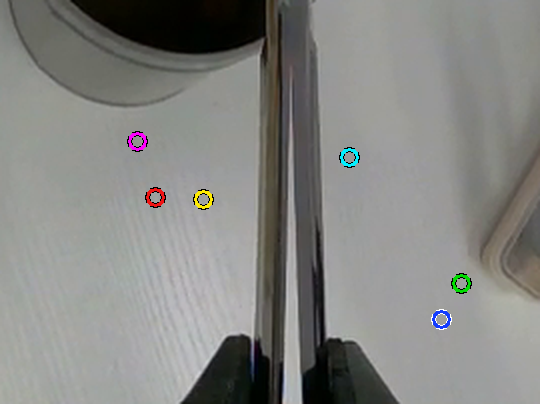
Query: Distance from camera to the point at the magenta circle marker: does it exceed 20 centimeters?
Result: yep
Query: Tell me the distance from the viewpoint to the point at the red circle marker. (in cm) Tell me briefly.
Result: Maybe 40.0 centimeters.
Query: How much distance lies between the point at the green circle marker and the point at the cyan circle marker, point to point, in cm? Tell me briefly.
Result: Looks like 10.4 centimeters.
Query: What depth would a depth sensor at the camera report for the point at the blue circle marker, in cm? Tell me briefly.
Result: Close to 45.4 centimeters.
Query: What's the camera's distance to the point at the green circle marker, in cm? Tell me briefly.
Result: It's about 45.7 centimeters away.
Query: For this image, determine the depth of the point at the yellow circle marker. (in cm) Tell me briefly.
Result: It's about 40.8 centimeters away.
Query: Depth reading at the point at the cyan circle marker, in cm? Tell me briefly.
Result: Estimated at 43.3 centimeters.
